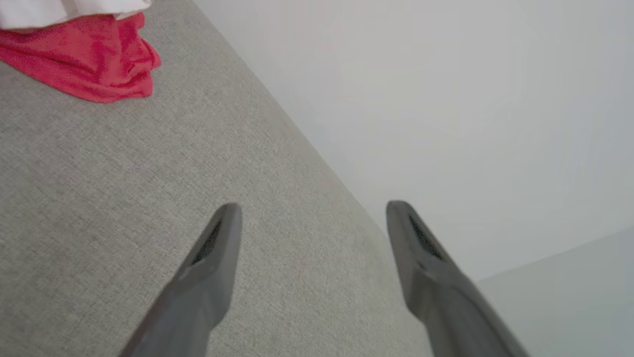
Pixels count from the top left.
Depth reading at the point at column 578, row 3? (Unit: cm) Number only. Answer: 48.8
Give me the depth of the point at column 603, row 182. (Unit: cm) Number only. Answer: 66.5
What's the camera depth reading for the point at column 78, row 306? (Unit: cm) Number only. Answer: 16.2
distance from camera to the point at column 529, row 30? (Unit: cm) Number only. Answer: 51.5
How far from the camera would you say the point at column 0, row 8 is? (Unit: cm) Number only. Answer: 15.6
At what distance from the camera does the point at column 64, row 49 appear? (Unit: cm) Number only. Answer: 19.7
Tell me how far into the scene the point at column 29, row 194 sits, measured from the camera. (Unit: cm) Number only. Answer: 16.5
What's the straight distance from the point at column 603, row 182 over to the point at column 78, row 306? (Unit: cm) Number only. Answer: 81.0
